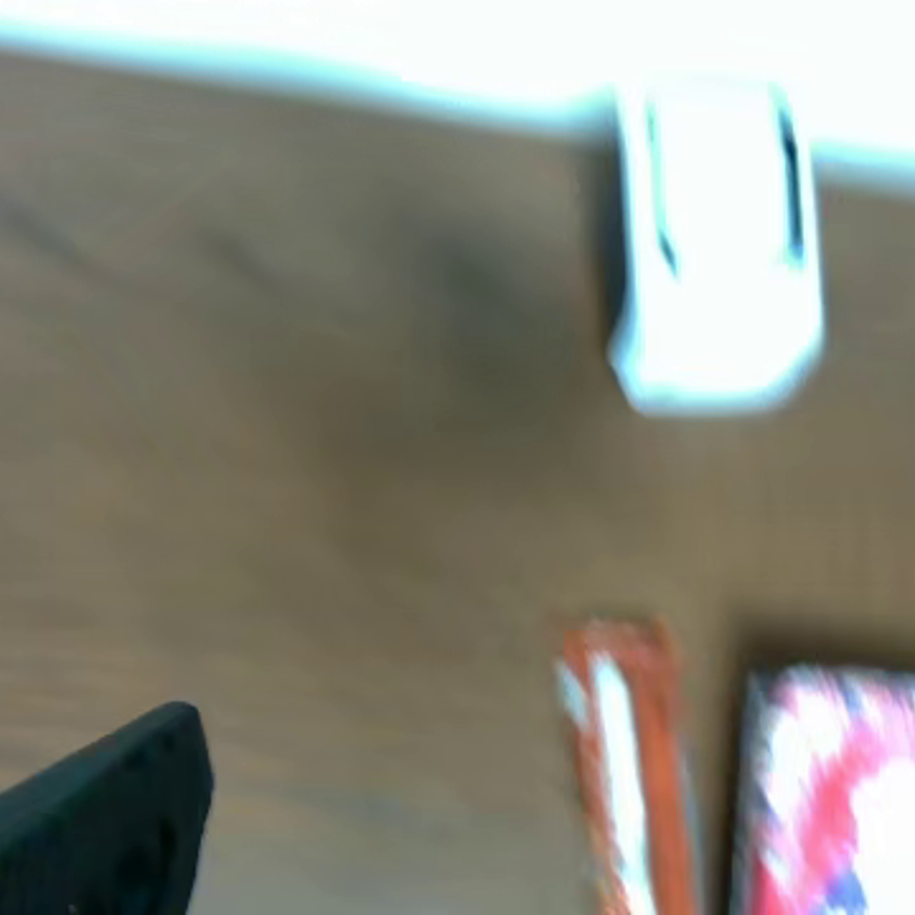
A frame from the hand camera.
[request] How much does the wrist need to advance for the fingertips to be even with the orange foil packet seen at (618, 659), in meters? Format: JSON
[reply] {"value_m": 0.214}
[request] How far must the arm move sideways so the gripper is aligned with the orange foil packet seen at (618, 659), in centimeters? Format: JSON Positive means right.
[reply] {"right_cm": 2.1}
